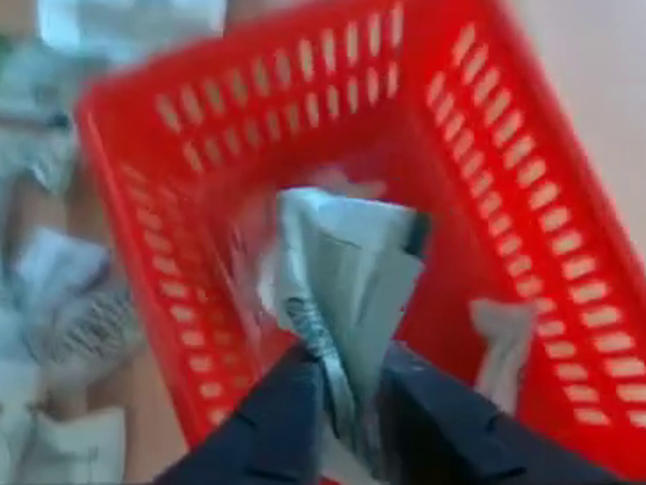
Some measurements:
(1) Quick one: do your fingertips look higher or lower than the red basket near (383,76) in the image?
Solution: lower
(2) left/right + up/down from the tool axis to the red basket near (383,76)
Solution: right 0.017 m; up 0.047 m
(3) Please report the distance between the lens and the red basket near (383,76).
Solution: 0.186 m
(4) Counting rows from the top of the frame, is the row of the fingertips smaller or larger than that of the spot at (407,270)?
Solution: larger
